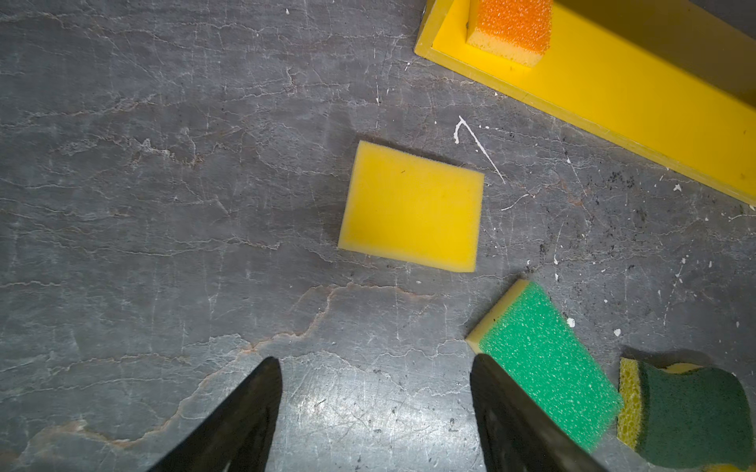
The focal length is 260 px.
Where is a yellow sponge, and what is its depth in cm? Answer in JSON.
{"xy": [410, 207], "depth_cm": 18.5}
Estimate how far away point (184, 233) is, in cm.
18.1
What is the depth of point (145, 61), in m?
0.192
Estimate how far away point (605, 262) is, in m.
0.248
